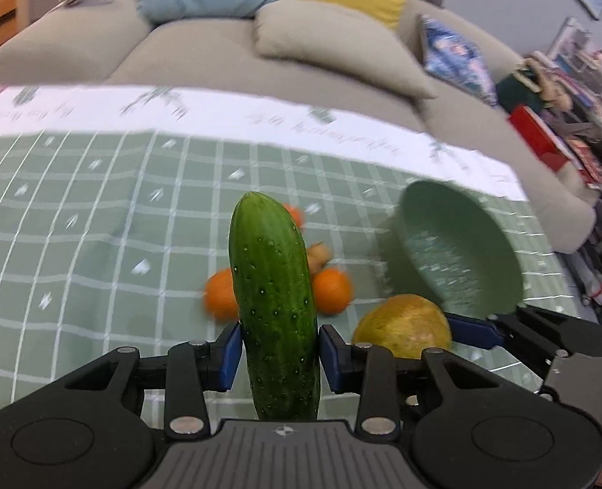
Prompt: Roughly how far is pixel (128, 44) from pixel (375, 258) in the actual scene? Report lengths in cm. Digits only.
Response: 72.3

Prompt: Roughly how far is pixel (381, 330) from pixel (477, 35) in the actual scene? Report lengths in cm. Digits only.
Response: 149.5

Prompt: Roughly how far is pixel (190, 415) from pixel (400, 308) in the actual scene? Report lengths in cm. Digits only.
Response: 14.2

